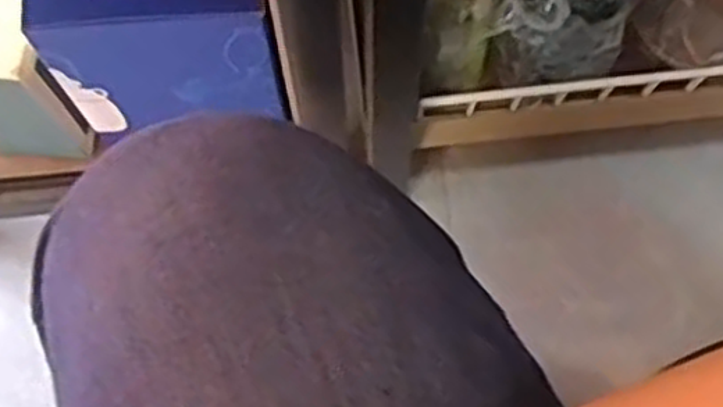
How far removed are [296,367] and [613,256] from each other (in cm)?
59.4

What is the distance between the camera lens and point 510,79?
0.67 meters

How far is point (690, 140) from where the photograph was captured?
803mm

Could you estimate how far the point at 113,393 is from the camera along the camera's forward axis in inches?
9.52

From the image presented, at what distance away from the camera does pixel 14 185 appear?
70.2cm

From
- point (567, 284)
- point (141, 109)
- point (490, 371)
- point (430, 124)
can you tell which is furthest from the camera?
point (567, 284)

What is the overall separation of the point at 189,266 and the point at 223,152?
37 mm

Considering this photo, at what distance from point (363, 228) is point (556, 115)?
1.593 ft

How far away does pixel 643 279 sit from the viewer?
0.78 metres

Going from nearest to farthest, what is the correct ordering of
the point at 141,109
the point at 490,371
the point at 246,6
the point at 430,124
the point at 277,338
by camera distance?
the point at 277,338 → the point at 490,371 → the point at 246,6 → the point at 141,109 → the point at 430,124

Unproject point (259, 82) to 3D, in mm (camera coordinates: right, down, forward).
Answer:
(-64, -75, 581)

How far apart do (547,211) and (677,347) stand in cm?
15.0

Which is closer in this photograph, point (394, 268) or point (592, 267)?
point (394, 268)

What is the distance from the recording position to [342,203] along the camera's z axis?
0.835 feet

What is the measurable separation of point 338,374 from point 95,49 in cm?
35.0

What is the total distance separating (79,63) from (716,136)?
536mm

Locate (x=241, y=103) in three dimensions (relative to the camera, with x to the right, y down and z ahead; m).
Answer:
(-0.078, -0.065, 0.606)

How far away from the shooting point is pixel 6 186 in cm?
70.3

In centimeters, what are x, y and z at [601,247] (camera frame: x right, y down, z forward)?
(20.0, 3.7, 78.5)

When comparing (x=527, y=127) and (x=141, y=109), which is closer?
(x=141, y=109)

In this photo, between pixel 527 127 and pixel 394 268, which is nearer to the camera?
pixel 394 268

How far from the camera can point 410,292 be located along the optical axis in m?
0.25

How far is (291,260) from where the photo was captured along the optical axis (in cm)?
24.1
